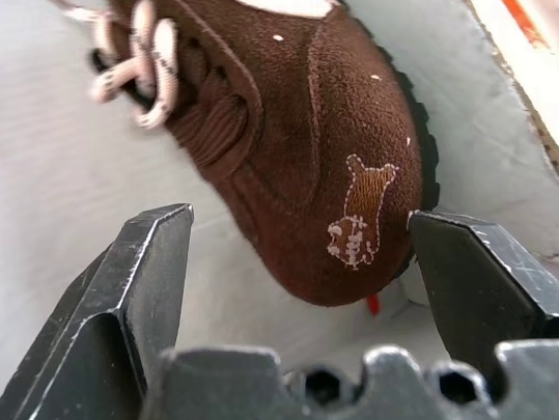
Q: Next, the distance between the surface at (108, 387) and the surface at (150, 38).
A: 0.093 meters
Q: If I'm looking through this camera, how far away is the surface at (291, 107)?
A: 0.102 meters
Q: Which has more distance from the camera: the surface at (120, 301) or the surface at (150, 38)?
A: the surface at (150, 38)
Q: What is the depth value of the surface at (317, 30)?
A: 0.105 meters
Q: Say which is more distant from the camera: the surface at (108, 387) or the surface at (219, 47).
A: the surface at (219, 47)
